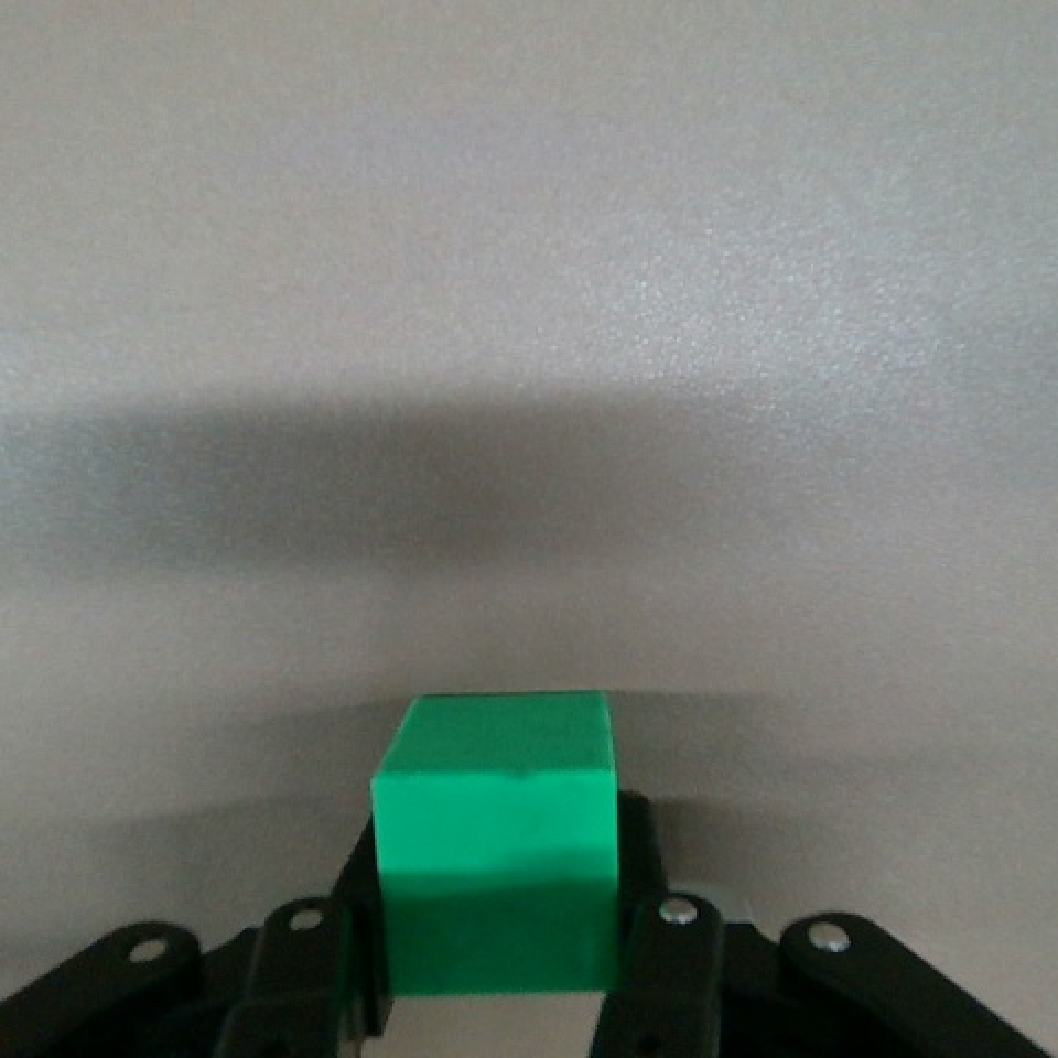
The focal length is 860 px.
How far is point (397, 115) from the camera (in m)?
0.14
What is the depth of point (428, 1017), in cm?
16.1
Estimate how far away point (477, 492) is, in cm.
14.5
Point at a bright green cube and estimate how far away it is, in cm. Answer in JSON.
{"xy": [492, 783], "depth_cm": 12.1}
